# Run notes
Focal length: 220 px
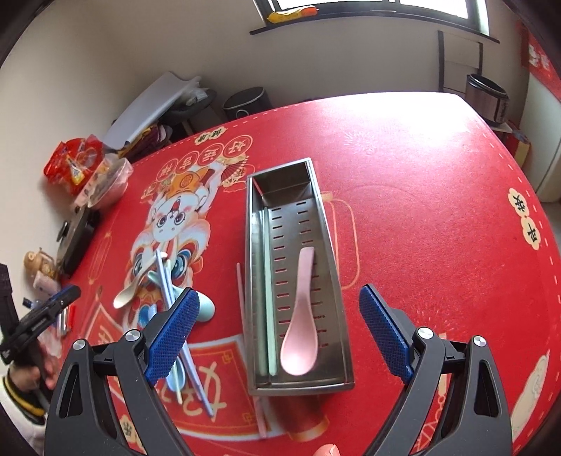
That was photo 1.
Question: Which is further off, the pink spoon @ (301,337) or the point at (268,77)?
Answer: point at (268,77)

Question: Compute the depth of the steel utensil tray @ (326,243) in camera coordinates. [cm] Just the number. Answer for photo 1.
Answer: 21.8

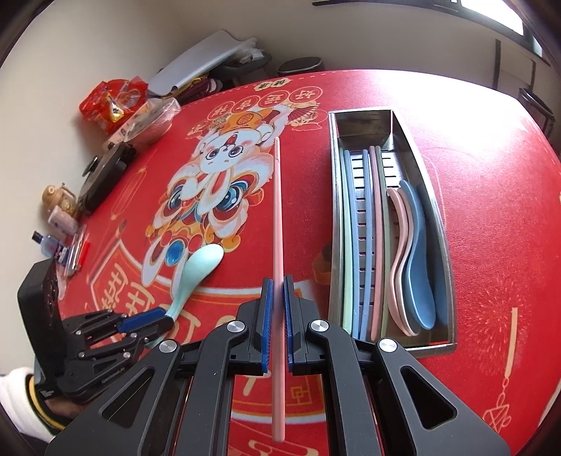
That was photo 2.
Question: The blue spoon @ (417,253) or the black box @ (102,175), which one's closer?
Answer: blue spoon

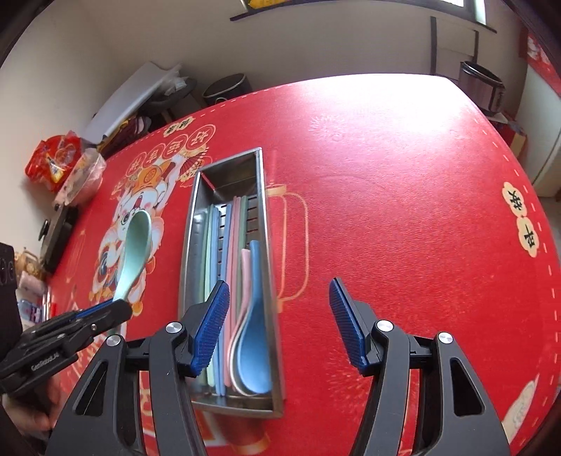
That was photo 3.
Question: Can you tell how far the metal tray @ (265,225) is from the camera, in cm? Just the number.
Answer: 20.0

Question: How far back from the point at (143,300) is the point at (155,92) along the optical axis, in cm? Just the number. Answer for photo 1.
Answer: 55.2

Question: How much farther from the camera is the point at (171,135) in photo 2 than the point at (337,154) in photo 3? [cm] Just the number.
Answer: 23.6

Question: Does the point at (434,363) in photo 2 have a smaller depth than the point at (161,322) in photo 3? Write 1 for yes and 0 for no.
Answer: 1

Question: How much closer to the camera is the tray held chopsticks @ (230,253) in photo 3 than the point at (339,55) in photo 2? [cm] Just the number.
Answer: 59.0

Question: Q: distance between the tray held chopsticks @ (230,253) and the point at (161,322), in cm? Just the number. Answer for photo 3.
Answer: 13.0

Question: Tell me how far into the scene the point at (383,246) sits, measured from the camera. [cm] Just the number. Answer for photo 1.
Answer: 23.6

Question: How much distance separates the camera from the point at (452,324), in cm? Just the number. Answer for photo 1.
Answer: 16.0

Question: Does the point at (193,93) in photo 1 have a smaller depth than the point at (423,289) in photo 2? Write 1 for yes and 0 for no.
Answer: 0

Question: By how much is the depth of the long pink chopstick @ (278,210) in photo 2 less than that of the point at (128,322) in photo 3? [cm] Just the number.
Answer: 8.2

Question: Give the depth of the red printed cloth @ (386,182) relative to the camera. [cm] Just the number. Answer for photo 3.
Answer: 22.9

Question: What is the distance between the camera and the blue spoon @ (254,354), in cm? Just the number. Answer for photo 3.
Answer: 16.2

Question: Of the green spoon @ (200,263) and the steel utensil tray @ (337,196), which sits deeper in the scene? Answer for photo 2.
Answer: green spoon

